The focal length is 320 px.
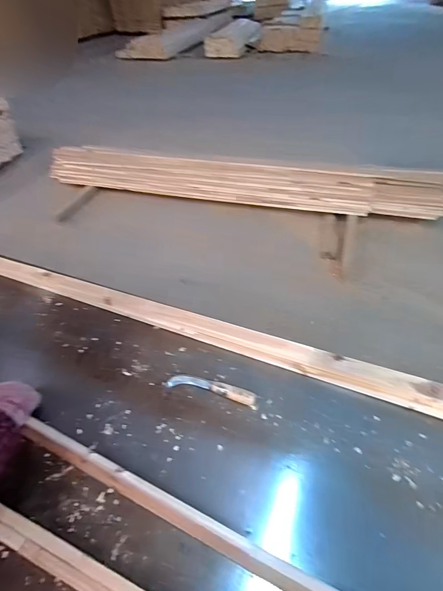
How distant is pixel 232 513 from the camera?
1.713 ft

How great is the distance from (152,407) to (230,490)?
0.211m

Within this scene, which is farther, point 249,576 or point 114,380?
point 114,380

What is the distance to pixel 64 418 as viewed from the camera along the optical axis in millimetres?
633

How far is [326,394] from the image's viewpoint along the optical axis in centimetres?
64.2

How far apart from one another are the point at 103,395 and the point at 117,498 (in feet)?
0.648

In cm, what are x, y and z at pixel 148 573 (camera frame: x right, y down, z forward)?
(-10.8, 41.1, 47.9)

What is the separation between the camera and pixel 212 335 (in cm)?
75.0

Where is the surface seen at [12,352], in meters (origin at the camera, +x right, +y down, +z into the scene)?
(-0.499, 0.136, 0.771)

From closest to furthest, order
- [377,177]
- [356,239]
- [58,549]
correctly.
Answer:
[58,549], [356,239], [377,177]

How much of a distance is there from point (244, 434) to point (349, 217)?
200.3cm

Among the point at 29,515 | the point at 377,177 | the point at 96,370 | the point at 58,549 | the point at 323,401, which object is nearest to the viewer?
the point at 58,549

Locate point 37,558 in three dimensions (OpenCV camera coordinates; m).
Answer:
(-0.259, 0.371, 0.456)

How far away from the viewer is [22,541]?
0.464 meters

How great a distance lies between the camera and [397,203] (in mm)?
2366

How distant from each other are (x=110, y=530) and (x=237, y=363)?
0.361 metres

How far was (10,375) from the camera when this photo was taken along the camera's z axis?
28.99 inches

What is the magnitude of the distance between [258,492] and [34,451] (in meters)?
0.411

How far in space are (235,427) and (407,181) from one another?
236.4 cm

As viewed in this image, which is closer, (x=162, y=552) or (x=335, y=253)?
(x=162, y=552)

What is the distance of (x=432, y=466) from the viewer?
0.553 meters

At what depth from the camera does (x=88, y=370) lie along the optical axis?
717 mm

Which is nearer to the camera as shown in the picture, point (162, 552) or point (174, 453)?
point (162, 552)
